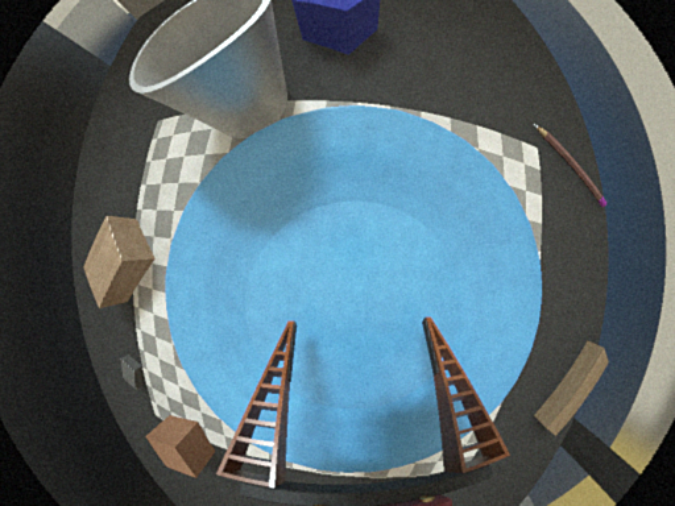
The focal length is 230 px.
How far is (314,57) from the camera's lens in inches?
5.18

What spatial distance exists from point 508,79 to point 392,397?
10.43 inches

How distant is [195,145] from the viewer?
137 millimetres

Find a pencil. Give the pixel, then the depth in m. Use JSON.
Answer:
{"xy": [572, 165], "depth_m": 0.114}

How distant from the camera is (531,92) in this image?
4.70 inches

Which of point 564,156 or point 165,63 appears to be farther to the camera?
point 564,156

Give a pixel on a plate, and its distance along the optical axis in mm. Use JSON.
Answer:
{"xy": [352, 282], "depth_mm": 128}

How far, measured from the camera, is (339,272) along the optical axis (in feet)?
0.422

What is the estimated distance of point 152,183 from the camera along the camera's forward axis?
14.1 centimetres

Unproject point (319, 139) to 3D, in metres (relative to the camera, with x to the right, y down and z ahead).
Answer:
(-0.009, -0.060, 0.113)

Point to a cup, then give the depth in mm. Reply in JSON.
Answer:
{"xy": [224, 77], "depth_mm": 68}

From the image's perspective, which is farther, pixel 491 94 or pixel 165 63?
pixel 491 94

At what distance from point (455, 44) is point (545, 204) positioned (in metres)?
0.152

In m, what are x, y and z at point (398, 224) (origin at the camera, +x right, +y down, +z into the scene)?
(0.034, -0.016, 0.126)

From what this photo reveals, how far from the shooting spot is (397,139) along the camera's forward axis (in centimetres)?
11.0

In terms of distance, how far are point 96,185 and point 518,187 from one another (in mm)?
390

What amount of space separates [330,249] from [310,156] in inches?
2.07

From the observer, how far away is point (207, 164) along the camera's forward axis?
0.449 feet

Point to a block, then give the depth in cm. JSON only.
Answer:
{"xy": [117, 261], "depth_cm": 10.8}

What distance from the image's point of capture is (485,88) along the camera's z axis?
0.405 feet

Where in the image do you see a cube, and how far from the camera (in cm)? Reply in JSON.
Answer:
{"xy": [181, 444], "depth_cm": 11.2}

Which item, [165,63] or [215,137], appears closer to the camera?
[165,63]
